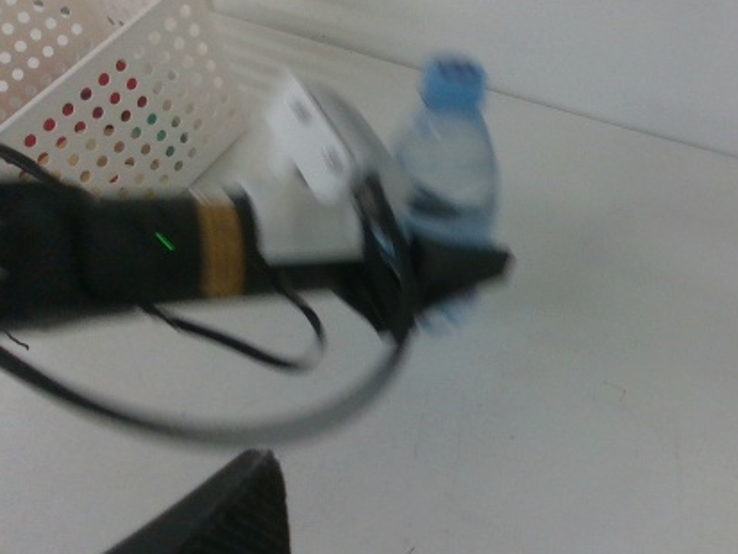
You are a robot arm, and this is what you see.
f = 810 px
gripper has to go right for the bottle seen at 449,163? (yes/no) No.
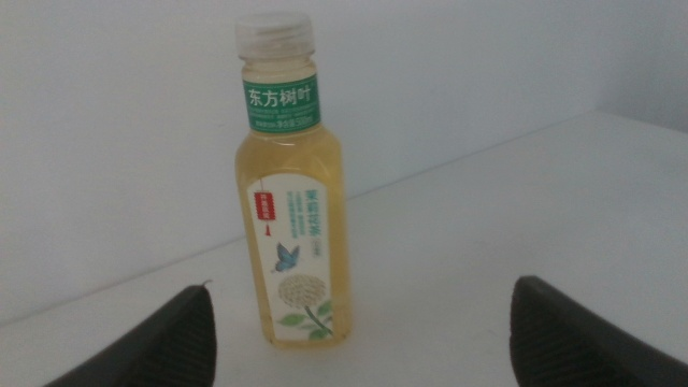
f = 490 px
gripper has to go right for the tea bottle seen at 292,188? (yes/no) No.
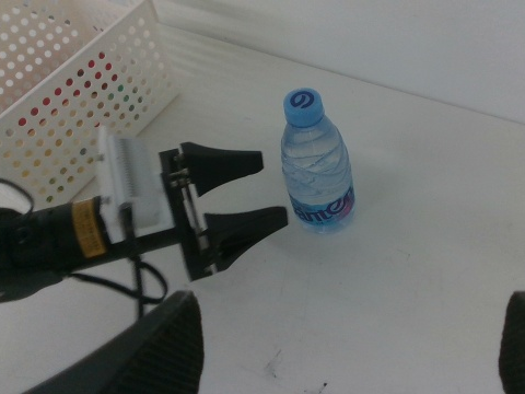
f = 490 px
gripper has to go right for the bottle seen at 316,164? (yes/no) No.
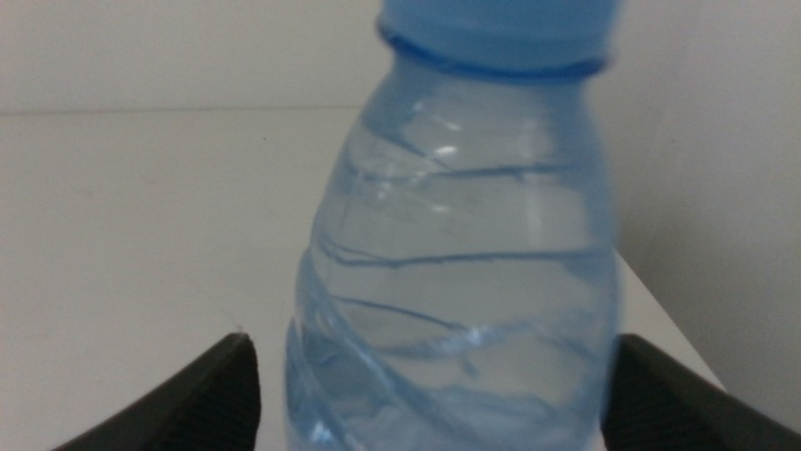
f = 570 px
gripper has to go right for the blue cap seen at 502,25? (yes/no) Yes.
